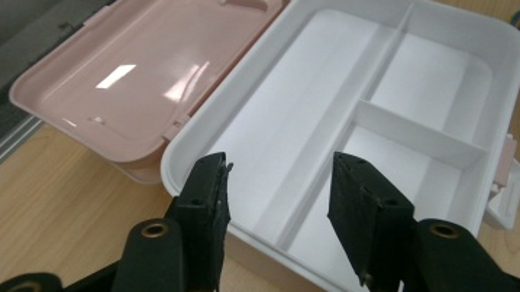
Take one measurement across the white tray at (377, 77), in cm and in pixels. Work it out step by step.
Actual size ≈ 16.4 cm
Edge pixels: (251, 50), (486, 206)
Size in the image = √((486 − 251)² + (206 − 50)²) = 282 px
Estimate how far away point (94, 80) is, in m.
0.269
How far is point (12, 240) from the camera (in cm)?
28.9
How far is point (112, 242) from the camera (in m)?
0.284
